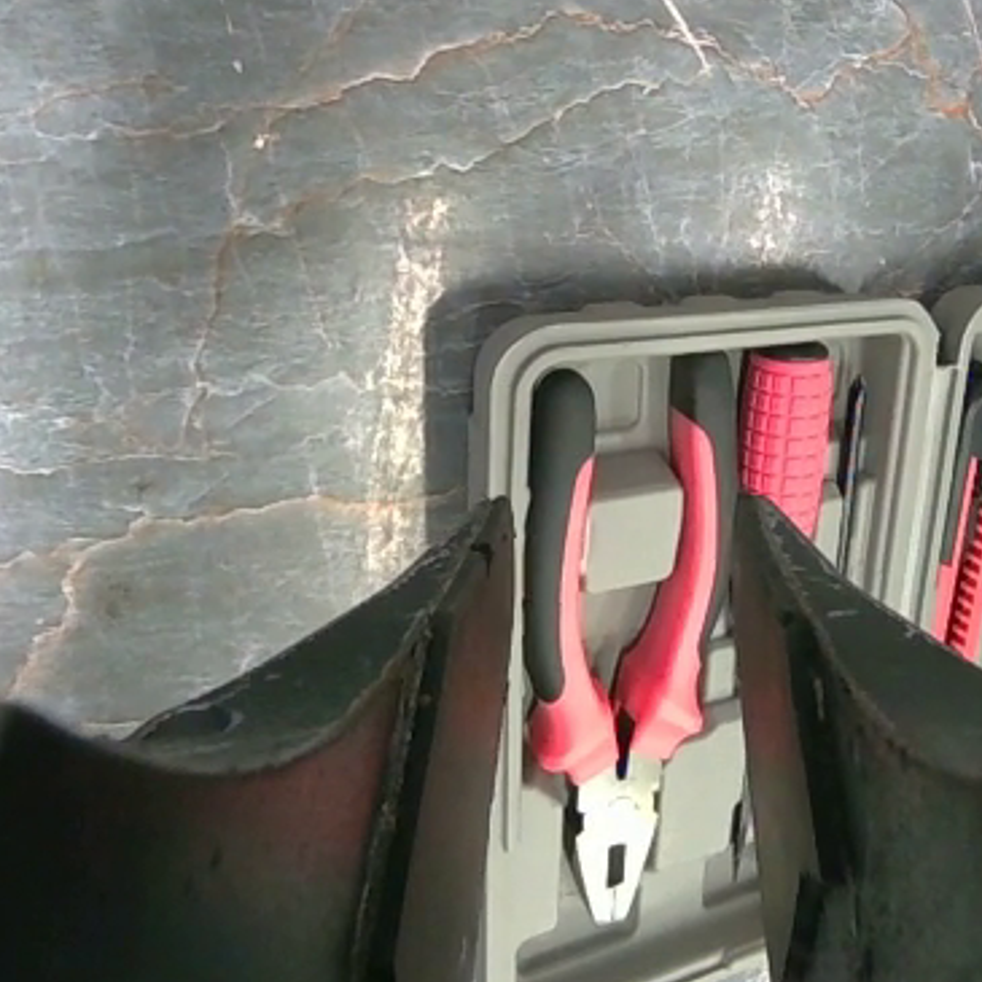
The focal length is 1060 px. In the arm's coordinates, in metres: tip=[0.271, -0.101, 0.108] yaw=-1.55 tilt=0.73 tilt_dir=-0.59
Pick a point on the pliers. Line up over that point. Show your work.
Pliers: pixel (609, 749)
Where the gripper would land: (417, 367)
Error right in the picture: about 0.036 m
Error up in the picture: about -0.098 m
Picture right, in the arm's axes = (cos(yaw), sin(yaw)) = (cos(-1.55), sin(-1.55)) = (0.021, -1.000)
Picture up, in the arm's axes = (-sin(yaw), cos(yaw)) = (1.000, 0.021)
Move = error right * picture right + error up * picture up = 0.036 * (0.021, -1.000) + (-0.098) * (1.000, 0.021) = (-0.097, -0.038) m
Target = tip + move = (0.271, -0.101) + (-0.097, -0.038) = (0.174, -0.139) m
Length of the move = sqrt((-0.097)^2 + (-0.038)^2) = 0.104 m
Lined up before moving (within 0.02 m)? 0.104 >= 0.02, so no
